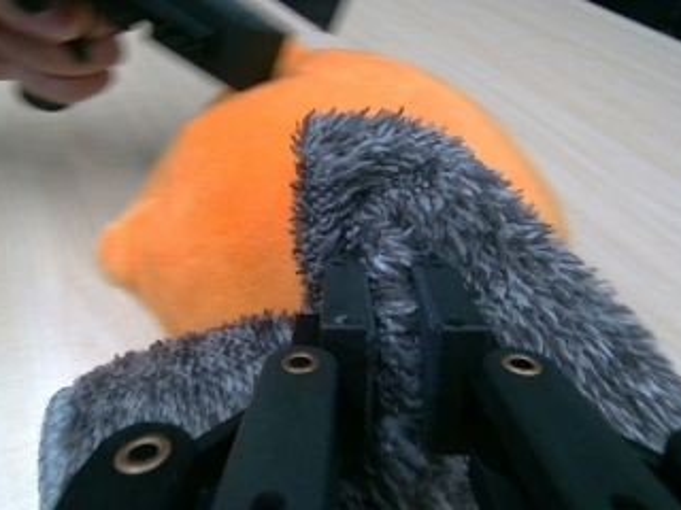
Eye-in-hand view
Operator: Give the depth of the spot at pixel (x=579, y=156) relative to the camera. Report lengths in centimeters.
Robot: roughly 29.4 cm
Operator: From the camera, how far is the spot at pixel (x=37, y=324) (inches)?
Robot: roughly 7.4 in
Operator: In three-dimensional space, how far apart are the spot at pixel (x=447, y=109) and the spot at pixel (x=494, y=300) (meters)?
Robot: roughly 0.079 m
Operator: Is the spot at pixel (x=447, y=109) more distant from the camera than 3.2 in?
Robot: yep
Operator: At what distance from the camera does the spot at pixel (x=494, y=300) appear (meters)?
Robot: roughly 0.093 m
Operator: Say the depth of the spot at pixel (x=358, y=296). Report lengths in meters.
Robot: roughly 0.080 m
